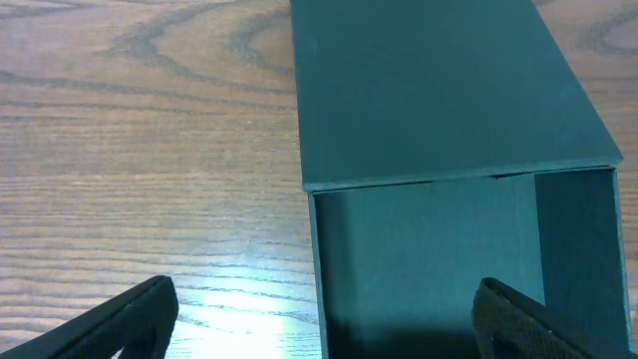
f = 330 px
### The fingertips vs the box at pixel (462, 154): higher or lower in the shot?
Lower.

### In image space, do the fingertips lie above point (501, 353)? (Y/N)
Y.

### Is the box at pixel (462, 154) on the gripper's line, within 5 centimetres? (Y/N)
N.

